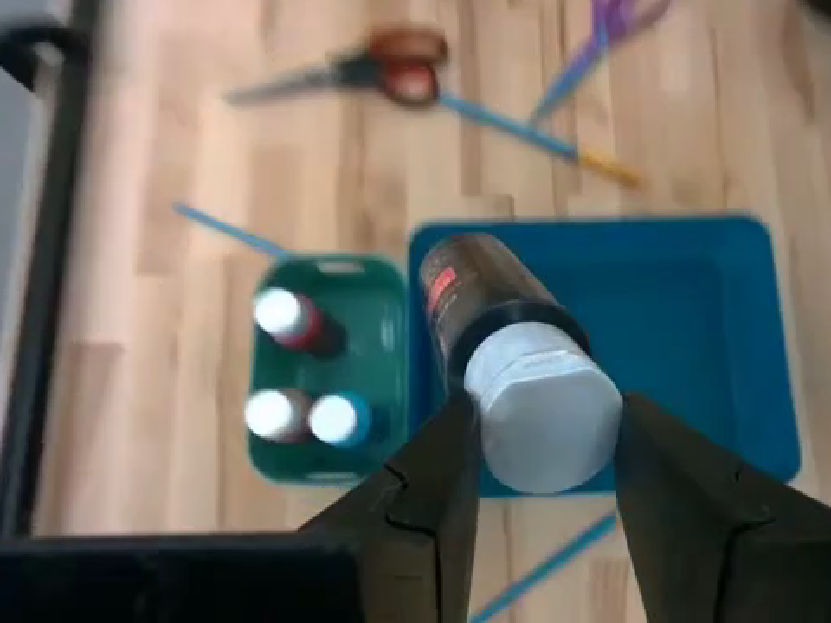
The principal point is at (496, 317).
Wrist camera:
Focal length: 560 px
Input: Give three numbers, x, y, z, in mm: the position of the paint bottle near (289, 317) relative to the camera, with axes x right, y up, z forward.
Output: (-125, 0, 338)
